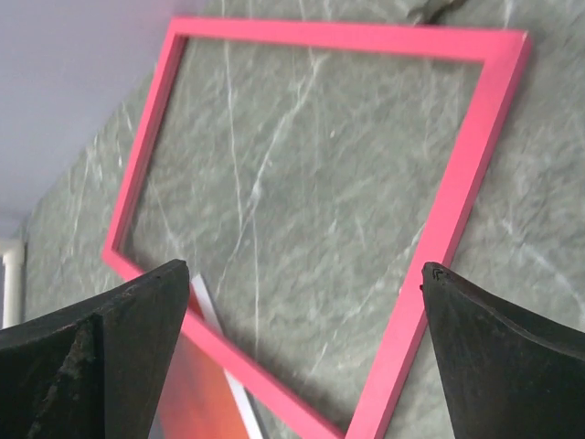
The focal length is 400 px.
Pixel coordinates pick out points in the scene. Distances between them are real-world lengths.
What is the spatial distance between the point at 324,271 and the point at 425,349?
10.7 cm

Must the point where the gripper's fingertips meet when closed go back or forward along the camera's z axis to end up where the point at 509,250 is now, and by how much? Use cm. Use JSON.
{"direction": "forward", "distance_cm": 10.5}

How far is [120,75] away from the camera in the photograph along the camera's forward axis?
58.0 cm

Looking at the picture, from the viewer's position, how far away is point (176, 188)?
504 mm

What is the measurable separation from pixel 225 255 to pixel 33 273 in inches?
21.23

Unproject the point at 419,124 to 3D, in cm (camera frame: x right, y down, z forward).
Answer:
(10.0, -7.4, 30.5)

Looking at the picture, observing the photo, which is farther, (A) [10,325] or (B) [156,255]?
(A) [10,325]

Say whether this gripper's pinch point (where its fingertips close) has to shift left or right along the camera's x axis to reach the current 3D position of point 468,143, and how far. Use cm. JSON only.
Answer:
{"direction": "right", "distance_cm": 11.5}

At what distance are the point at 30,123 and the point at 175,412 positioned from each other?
0.47m

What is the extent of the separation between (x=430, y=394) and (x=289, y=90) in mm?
300

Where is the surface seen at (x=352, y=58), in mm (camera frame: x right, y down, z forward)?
(54, -144, 352)

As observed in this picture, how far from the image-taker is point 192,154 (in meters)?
0.49

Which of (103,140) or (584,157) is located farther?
(103,140)

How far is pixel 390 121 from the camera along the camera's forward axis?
32.1cm

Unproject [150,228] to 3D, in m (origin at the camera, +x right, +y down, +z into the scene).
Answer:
(-0.185, 0.011, 0.533)

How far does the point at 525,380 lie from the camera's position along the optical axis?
71 mm

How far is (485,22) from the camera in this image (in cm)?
27.9

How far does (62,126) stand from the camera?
25.15 inches

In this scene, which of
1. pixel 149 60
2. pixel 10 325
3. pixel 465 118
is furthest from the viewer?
pixel 10 325

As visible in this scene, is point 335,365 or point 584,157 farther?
point 335,365

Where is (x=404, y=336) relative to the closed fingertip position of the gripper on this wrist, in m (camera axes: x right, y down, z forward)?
(0.075, 0.064, 0.126)

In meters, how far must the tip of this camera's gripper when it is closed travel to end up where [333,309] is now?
0.20

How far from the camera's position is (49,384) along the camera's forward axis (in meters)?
0.08

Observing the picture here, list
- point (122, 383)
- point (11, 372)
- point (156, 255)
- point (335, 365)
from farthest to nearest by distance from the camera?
point (156, 255), point (335, 365), point (122, 383), point (11, 372)

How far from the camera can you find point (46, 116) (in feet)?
2.01

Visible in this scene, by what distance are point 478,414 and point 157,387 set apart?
0.300ft

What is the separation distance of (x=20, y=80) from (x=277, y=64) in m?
0.37
